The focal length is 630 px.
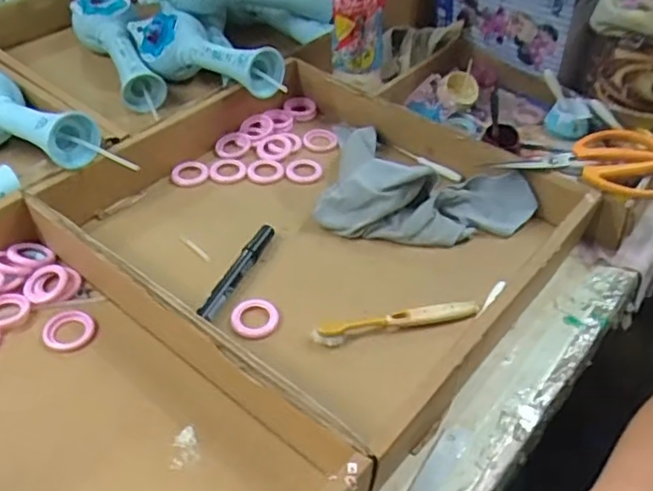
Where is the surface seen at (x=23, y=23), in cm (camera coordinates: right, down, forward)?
(-37.3, -27.3, 77.6)

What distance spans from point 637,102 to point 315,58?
365 millimetres

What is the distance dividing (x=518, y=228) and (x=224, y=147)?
1.018 ft

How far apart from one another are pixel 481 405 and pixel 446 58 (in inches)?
19.21

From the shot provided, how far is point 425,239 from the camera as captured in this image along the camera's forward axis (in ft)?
1.885

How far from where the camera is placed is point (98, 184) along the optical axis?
0.586m

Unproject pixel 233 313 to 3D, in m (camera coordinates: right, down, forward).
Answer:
(-0.075, 0.055, 0.508)

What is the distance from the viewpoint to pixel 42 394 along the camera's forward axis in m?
0.453

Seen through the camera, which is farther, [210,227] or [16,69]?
[16,69]

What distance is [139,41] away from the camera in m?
0.741

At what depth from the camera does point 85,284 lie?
0.526m

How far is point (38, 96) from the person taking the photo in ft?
2.120

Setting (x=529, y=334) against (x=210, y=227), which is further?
(x=210, y=227)

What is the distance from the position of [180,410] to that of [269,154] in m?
0.307

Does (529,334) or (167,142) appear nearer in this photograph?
(529,334)

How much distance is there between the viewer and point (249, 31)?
2.804ft

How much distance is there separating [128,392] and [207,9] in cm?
46.7

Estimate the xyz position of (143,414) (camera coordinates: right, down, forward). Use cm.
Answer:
(-12.9, 11.9, 44.6)

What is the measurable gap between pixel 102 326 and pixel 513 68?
22.16 inches

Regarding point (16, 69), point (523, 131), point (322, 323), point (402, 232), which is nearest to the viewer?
point (322, 323)

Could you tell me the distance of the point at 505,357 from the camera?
49.8cm

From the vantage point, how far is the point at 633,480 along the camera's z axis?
1.128ft

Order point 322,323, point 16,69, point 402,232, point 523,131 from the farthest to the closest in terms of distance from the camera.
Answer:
point 523,131, point 16,69, point 402,232, point 322,323
